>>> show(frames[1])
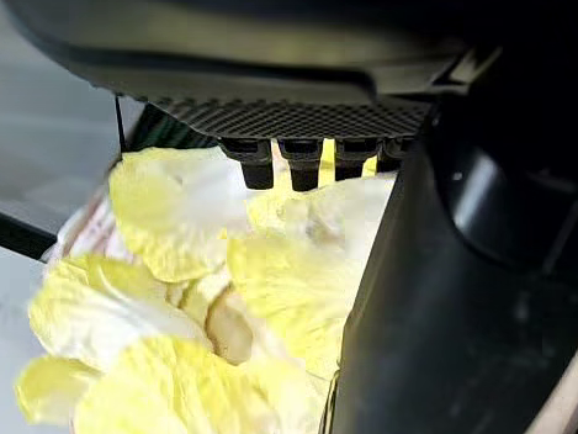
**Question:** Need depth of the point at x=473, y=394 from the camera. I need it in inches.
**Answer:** 2.2 inches

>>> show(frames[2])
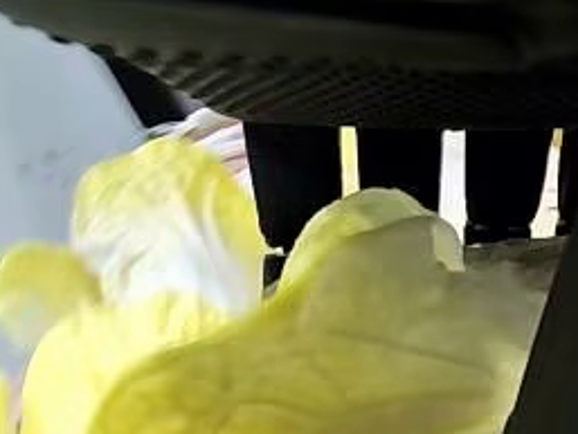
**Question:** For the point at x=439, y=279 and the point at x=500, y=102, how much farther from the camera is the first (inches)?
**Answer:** 1.0 inches

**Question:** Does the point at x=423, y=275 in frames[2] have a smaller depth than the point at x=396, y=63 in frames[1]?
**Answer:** No

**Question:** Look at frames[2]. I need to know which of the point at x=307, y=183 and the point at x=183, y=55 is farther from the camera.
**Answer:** The point at x=307, y=183

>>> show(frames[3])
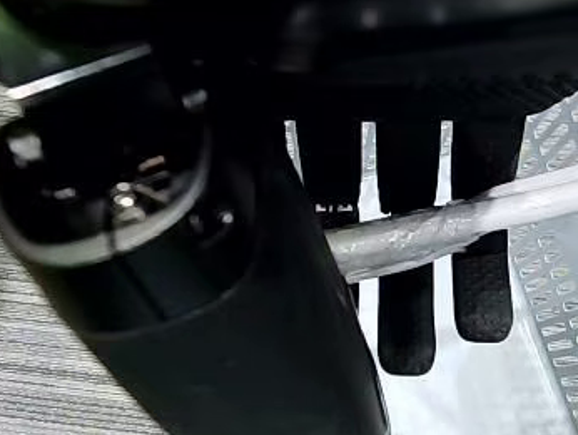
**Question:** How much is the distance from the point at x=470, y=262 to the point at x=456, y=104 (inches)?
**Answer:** 2.4 inches

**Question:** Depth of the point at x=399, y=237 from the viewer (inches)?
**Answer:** 3.9 inches

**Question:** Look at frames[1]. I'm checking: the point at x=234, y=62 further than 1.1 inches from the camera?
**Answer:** Yes

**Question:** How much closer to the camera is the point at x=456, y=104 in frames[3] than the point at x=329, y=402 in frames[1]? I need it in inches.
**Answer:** 1.3 inches

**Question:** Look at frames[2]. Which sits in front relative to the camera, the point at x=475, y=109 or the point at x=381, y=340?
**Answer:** The point at x=475, y=109

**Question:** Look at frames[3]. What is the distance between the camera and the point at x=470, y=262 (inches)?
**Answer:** 4.6 inches

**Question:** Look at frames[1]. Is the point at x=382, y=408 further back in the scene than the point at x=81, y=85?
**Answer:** No

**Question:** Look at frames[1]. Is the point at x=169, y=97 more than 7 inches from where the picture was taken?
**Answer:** No

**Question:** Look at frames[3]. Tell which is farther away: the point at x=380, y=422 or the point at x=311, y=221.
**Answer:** The point at x=380, y=422

